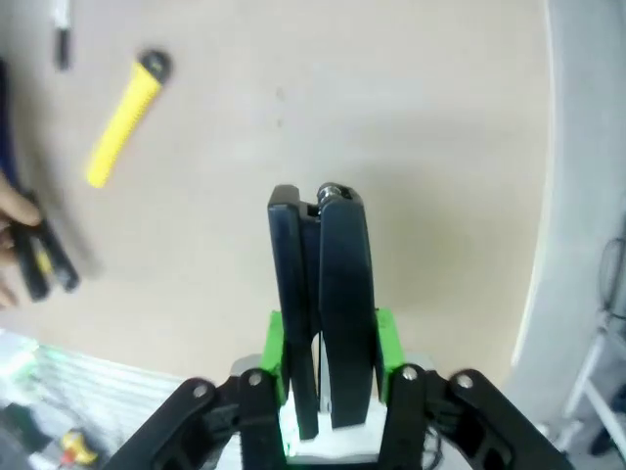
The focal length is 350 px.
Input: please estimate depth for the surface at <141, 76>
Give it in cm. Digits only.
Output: 26.2
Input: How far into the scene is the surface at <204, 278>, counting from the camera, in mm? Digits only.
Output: 326
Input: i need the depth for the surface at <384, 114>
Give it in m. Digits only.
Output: 0.257
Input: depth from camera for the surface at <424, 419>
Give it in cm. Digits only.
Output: 8.6
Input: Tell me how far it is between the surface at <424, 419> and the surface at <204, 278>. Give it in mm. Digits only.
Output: 276
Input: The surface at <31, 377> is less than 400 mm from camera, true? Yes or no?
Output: No
